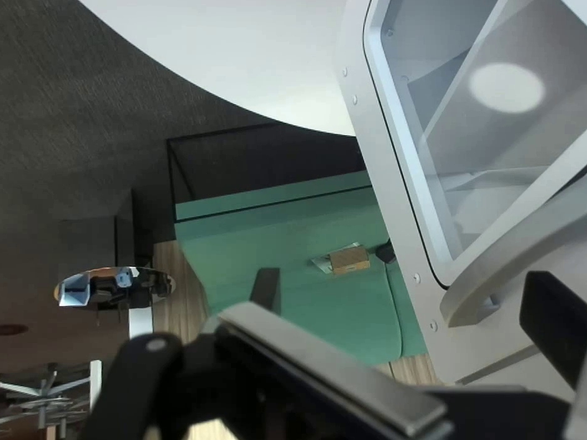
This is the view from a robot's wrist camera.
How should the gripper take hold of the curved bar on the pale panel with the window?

Close the jaws around the middle of the bar, keeping them clear of the window and its frame.

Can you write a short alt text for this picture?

A tilted wrist-camera view of a room with green seating, a white round-edged surface and a pale windowed panel.

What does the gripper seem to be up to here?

Possibly reaching for a handle on a windowed panel

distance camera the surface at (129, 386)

9.2 centimetres.

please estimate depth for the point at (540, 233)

15.1 centimetres.

